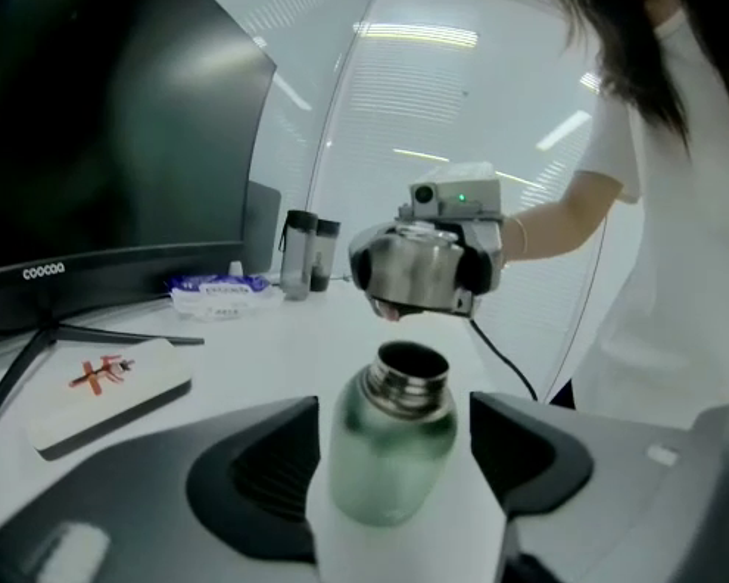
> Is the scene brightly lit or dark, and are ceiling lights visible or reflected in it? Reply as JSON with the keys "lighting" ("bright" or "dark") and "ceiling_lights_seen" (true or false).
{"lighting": "bright", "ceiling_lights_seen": true}
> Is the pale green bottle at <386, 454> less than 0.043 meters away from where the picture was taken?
No
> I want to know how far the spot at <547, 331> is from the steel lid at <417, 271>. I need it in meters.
Approx. 0.905 meters
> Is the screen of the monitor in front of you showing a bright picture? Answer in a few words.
No, the screen is dark
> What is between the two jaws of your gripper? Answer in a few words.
An open pale green bottle
